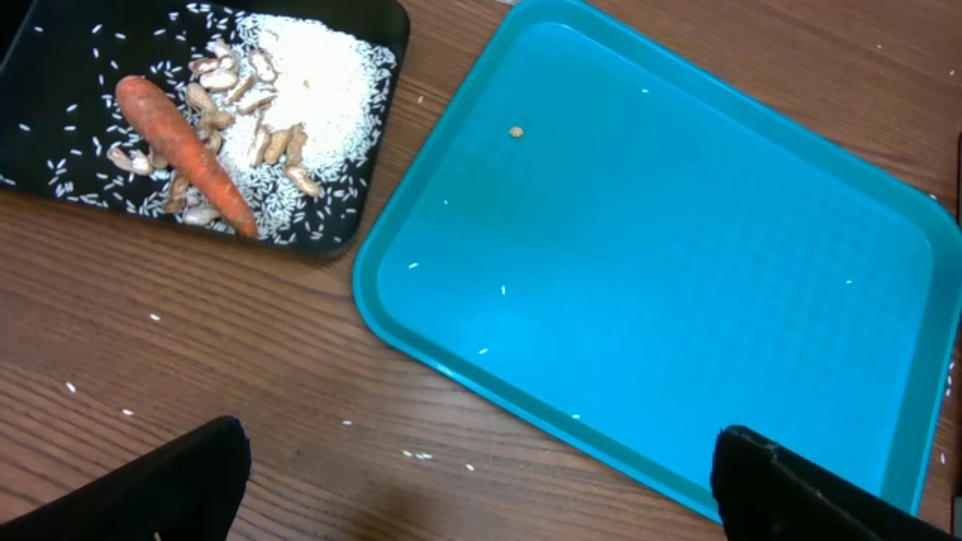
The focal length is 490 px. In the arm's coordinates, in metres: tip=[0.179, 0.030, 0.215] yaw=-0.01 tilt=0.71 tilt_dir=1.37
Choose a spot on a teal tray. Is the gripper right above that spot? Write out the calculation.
Teal tray: at (669, 277)
Spot straight below the gripper: (423, 408)
Offset right in the image ≈ 0.174 m
Offset up in the image ≈ 0.091 m
Image right, in the arm's axes = (cos(yaw), sin(yaw)) = (cos(-0.01), sin(-0.01)) = (1.000, -0.010)
Image up, in the arm's axes = (-sin(yaw), cos(yaw)) = (0.010, 1.000)
Move = offset right × image right + offset up × image up = 0.174 × (1.000, -0.010) + 0.091 × (0.010, 1.000) = (0.175, 0.089) m
Goal = tip + move = (0.179, 0.030) + (0.175, 0.089) = (0.354, 0.119) m
Distance to move = √(0.175² + 0.089²) = 0.196 m
Lined up (within 0.02 m)? 0.196 ≥ 0.02, so no
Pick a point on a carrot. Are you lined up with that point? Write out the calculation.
Carrot: at (148, 110)
Spot straight below the gripper: (423, 408)
Offset right in the image ≈ -0.173 m
Offset up in the image ≈ 0.172 m
Image right, in the arm's axes = (cos(yaw), sin(yaw)) = (cos(-0.01), sin(-0.01)) = (1.000, -0.010)
Image up, in the arm's axes = (-sin(yaw), cos(yaw)) = (0.010, 1.000)
Move = offset right × image right + offset up × image up = -0.173 × (1.000, -0.010) + 0.172 × (0.010, 1.000) = (-0.171, 0.174) m
Goal = tip + move = (0.179, 0.030) + (-0.171, 0.174) = (0.008, 0.204) m
Distance to move = √((-0.171)² + 0.174²) = 0.244 m
Lined up (within 0.02 m)? 0.244 ≥ 0.02, so no
